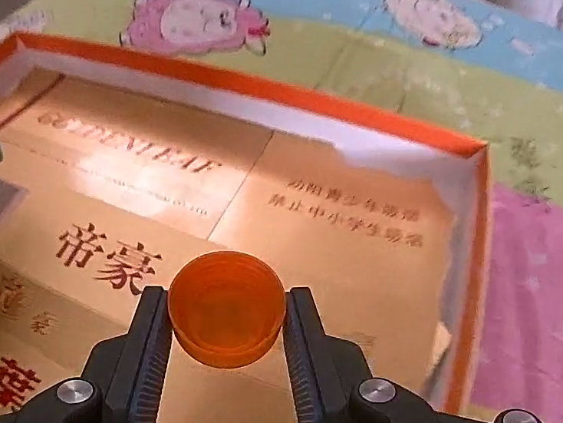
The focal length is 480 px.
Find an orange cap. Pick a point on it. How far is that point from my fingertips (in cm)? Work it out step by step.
Where the fingertips would meet: pixel (234, 308), depth ≈ 12.9 cm
Orange cap: pixel (226, 311), depth ≈ 11.3 cm
Ahead = object depth − fingertip depth = 11.3 − 12.9 = -1.6 cm
Right of the fingertips ≈ -0.2 cm
Down from the fingertips ≈ -0.4 cm
Distance = √(ahead² + right² + down²) = √((-1.6)² + (-0.2)² + (-0.4)²) = 1.7 cm
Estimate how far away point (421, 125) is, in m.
0.217
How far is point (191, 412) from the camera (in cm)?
15.7
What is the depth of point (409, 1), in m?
0.380
